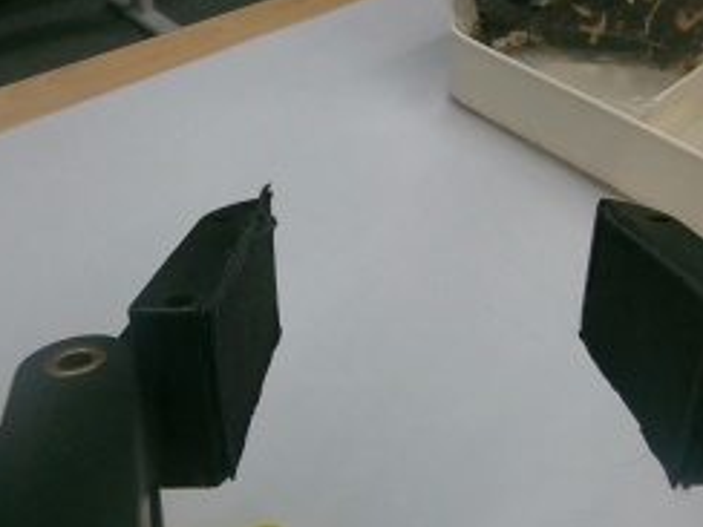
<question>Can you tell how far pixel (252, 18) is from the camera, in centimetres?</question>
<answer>about 50.0 centimetres</answer>
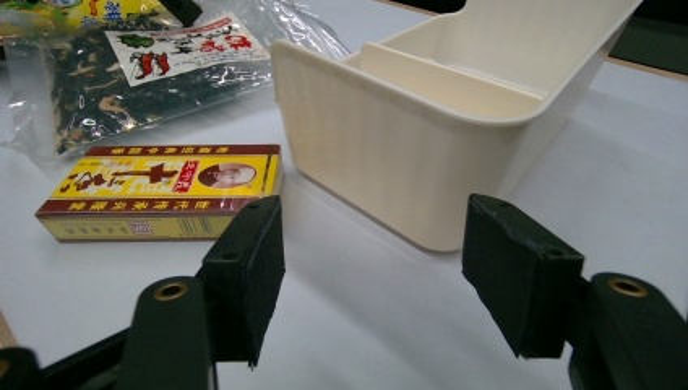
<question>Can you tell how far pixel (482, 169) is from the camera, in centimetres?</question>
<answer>about 13.5 centimetres</answer>
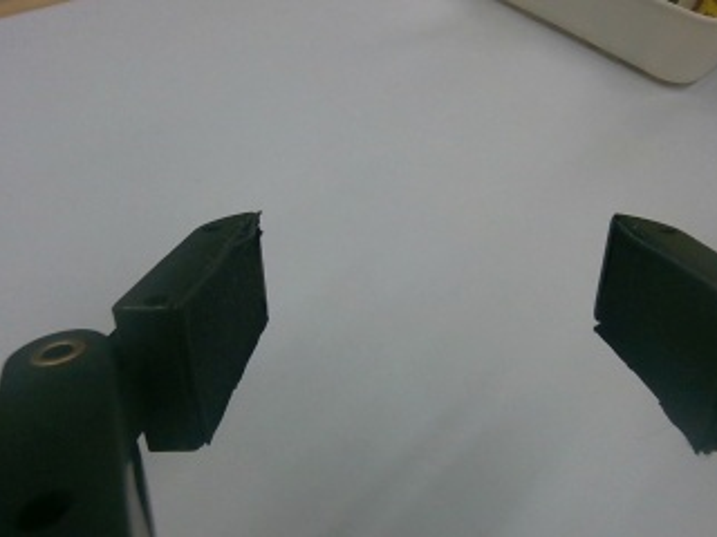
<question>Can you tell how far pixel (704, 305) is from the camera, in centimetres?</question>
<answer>about 7.3 centimetres</answer>
